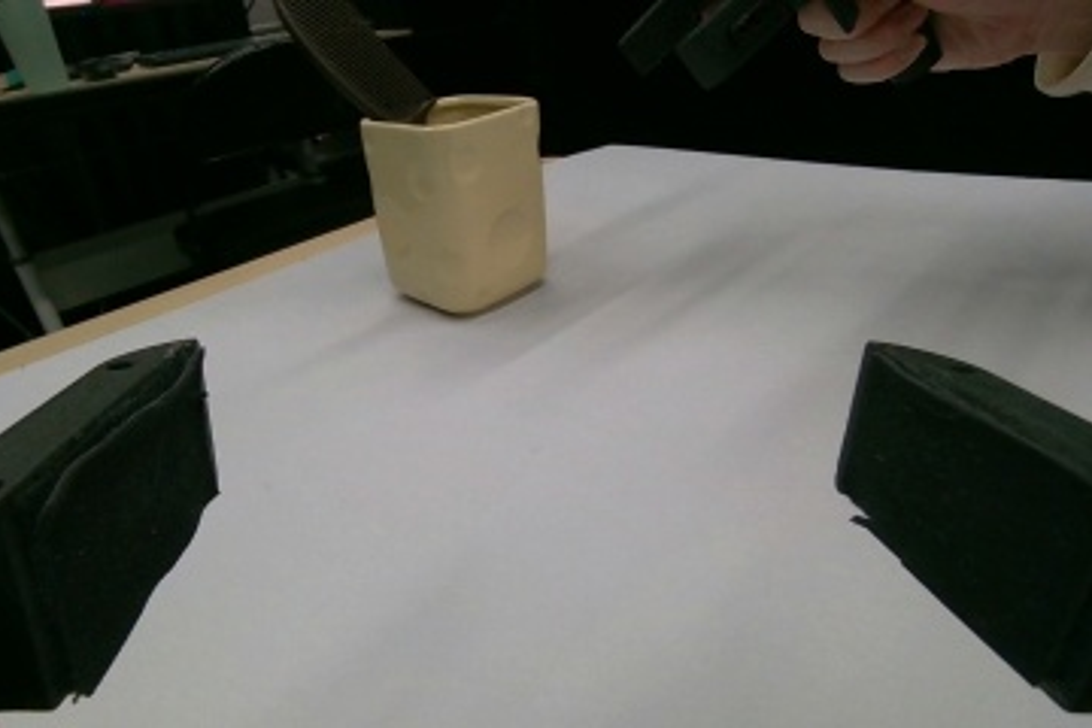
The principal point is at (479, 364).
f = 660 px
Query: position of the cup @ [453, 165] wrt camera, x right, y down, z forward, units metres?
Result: (-0.014, -0.104, 0.343)
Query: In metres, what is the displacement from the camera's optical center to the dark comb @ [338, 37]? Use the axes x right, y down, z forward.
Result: (-0.078, -0.180, 0.360)
